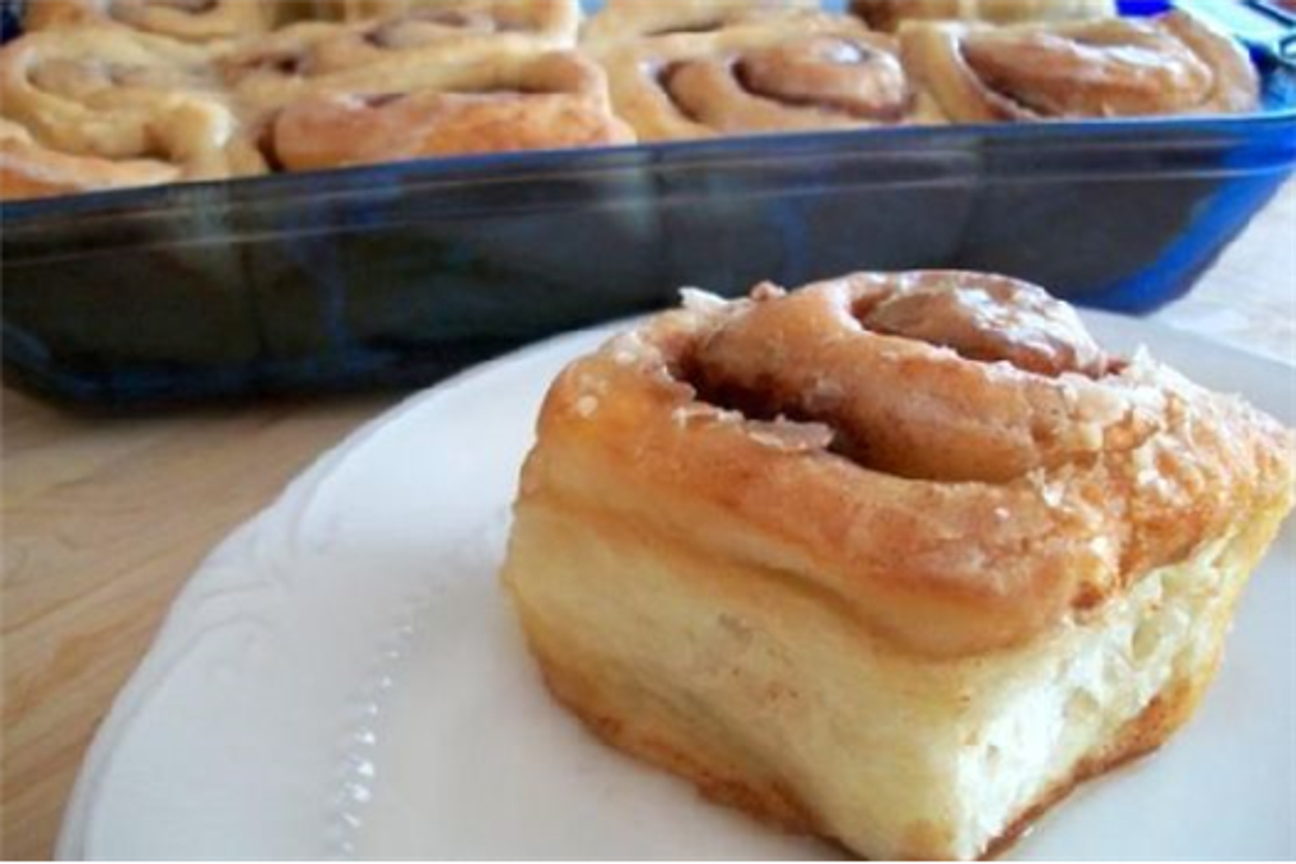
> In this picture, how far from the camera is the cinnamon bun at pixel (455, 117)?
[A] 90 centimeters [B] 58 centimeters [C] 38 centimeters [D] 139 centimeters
[B] 58 centimeters
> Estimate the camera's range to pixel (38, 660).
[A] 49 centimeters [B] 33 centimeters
[A] 49 centimeters
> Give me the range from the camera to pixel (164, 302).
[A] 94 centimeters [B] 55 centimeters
[B] 55 centimeters
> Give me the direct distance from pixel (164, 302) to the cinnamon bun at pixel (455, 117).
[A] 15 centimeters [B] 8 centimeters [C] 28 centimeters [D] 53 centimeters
[B] 8 centimeters
